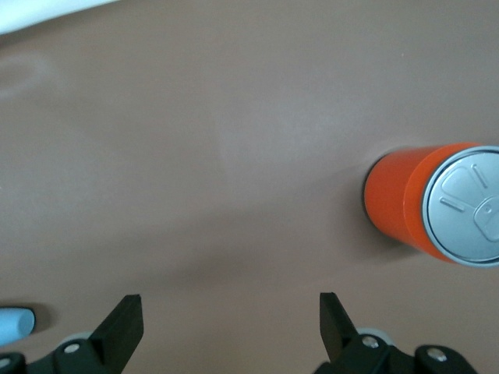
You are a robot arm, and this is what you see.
Getting the TCP in line with the orange can takes 10.1 inches to the right and 0.8 inches up.
The axial distance from the jaws to the orange can is 9.5 inches.
